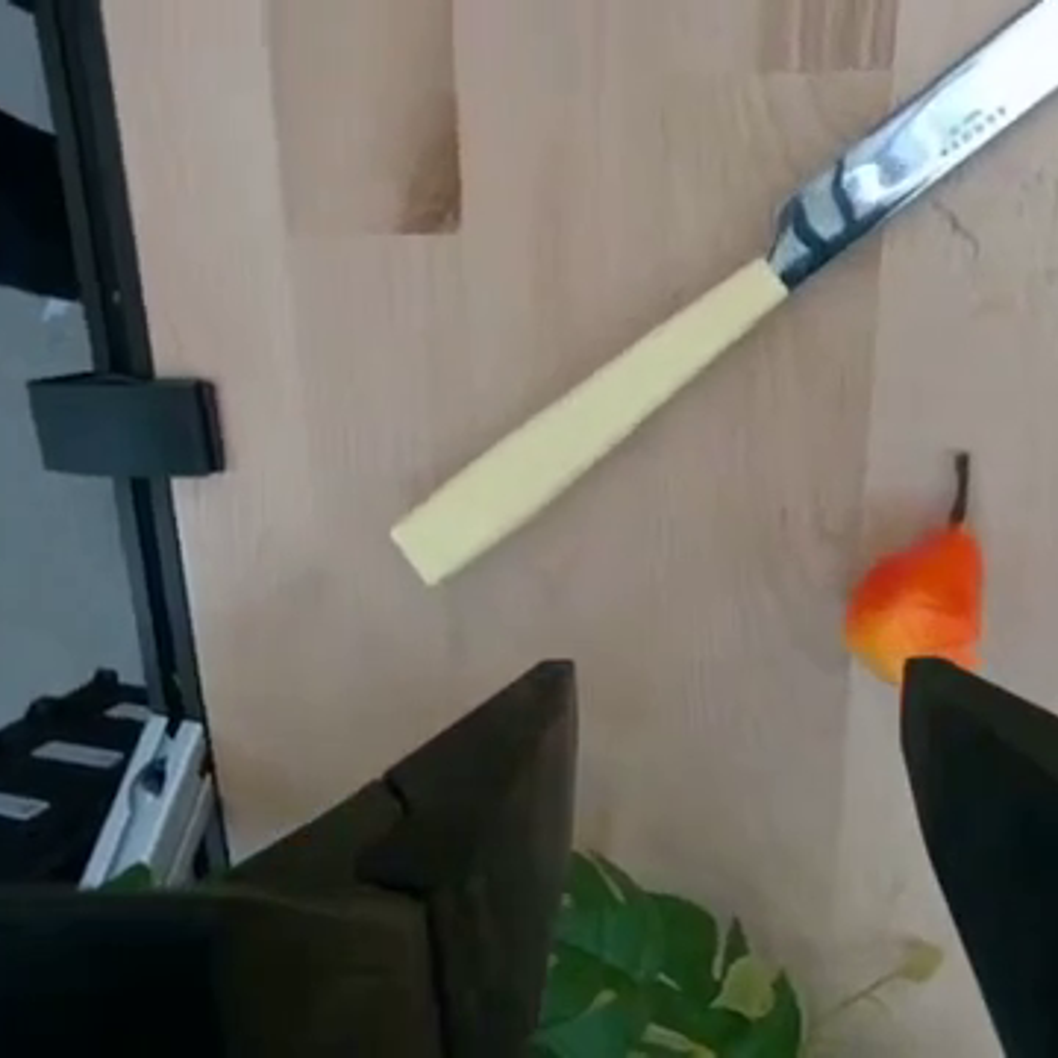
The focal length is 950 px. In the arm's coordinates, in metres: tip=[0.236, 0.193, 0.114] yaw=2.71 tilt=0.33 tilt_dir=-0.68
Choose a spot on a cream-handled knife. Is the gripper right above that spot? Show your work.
Cream-handled knife: pixel (733, 310)
Going straight down, the gripper lands at: (851, 484)
Error right in the image ≈ -0.026 m
Error up in the image ≈ 0.039 m
Image right, in the arm's axes = (cos(yaw), sin(yaw)) = (cos(2.71), sin(2.71)) = (-0.908, 0.418)
Image up, in the arm's axes = (-sin(yaw), cos(yaw)) = (-0.418, -0.908)
Move = error right × image right + error up × image up = -0.026 × (-0.908, 0.418) + 0.039 × (-0.418, -0.908) = (0.007, -0.046) m
New position = tip + move = (0.236, 0.193) + (0.007, -0.046) = (0.243, 0.147) m
Distance to move = √(0.007² + (-0.046)²) = 0.047 m
Lined up (within 0.02 m)? 0.047 ≥ 0.02, so no
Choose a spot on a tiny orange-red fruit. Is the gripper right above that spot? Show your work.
Tiny orange-red fruit: pixel (915, 603)
Going straight down, the gripper lands at: (851, 484)
Error right in the image ≈ 0.016 m
Error up in the image ≈ -0.019 m
Image right, in the arm's axes = (cos(yaw), sin(yaw)) = (cos(2.71), sin(2.71)) = (-0.908, 0.418)
Image up, in the arm's axes = (-sin(yaw), cos(yaw)) = (-0.418, -0.908)
Move = error right × image right + error up × image up = 0.016 × (-0.908, 0.418) + (-0.019) × (-0.418, -0.908) = (-0.007, 0.024) m
New position = tip + move = (0.236, 0.193) + (-0.007, 0.024) = (0.229, 0.217) m
Distance to move = √((-0.007)² + 0.024²) = 0.025 m
Lined up (within 0.02 m)? 0.025 ≥ 0.02, so no
